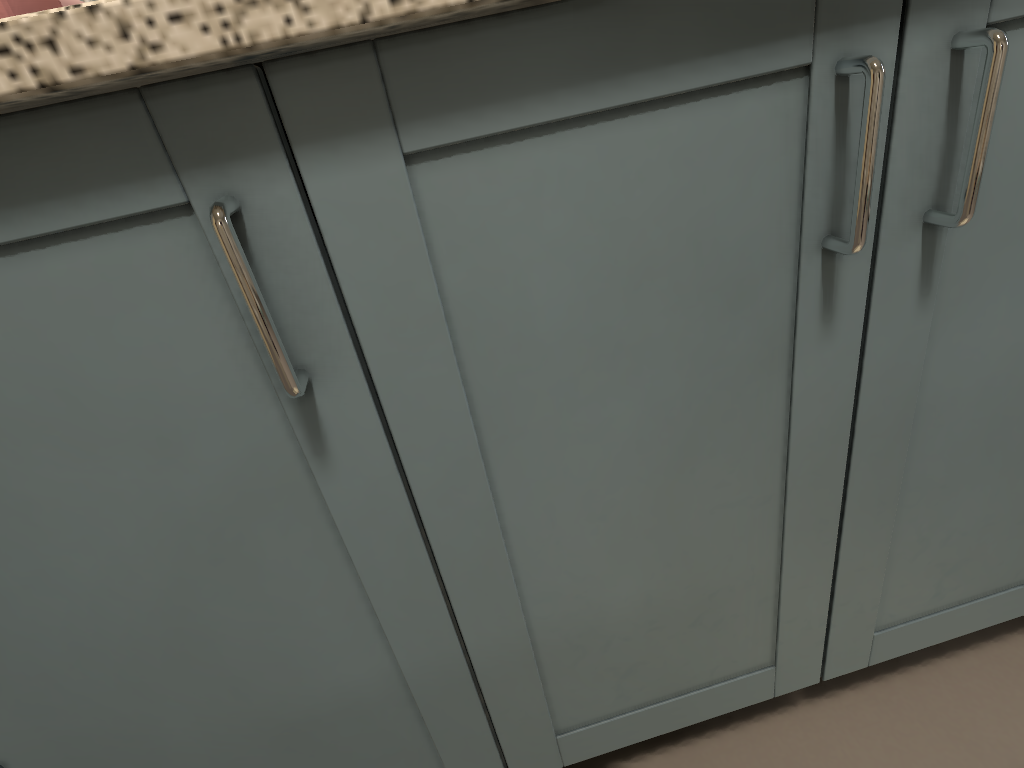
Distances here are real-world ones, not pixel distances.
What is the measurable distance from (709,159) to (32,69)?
358 millimetres

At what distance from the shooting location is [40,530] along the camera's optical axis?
0.379 meters

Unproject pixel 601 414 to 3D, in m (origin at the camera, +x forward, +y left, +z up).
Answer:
(0.428, -0.069, -0.023)

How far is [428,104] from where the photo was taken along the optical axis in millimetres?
309

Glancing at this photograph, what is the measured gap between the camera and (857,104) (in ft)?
1.169

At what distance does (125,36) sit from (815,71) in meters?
0.373

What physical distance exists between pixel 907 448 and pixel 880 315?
15.1 centimetres

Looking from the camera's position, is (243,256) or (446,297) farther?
(446,297)

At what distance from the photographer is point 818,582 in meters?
0.566

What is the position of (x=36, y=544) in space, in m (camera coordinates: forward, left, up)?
(0.383, 0.327, -0.110)

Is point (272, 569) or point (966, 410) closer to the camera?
point (272, 569)

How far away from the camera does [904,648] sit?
2.143ft

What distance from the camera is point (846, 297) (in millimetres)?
420

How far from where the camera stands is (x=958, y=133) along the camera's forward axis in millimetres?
379

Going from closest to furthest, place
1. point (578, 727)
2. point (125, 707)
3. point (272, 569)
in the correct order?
point (272, 569) < point (125, 707) < point (578, 727)

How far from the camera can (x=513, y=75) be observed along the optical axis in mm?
311

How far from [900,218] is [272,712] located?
2.136 feet

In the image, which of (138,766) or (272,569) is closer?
(272,569)

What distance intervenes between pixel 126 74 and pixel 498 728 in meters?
0.606

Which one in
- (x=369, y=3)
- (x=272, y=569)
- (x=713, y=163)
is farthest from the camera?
(x=272, y=569)

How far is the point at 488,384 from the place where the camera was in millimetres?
397

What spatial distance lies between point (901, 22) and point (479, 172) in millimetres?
278

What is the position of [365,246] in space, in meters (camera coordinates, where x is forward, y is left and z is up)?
(0.335, 0.088, 0.083)
